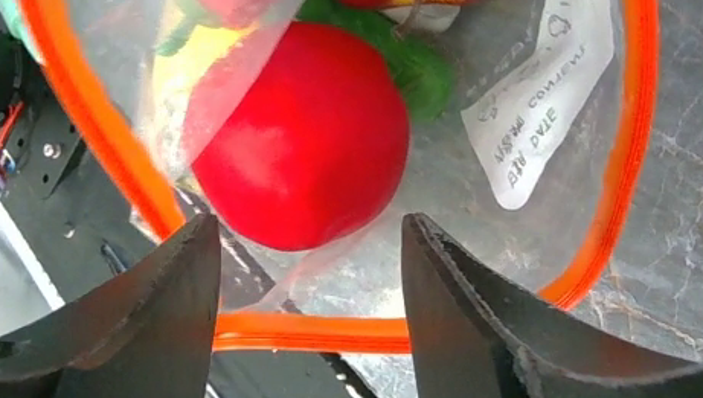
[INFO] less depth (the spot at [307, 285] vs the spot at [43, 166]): spot at [307, 285]
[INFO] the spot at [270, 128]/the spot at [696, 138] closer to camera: spot at [270, 128]
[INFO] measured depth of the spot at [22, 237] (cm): 43.5
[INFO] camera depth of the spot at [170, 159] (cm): 16.3
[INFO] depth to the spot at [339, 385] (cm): 30.9
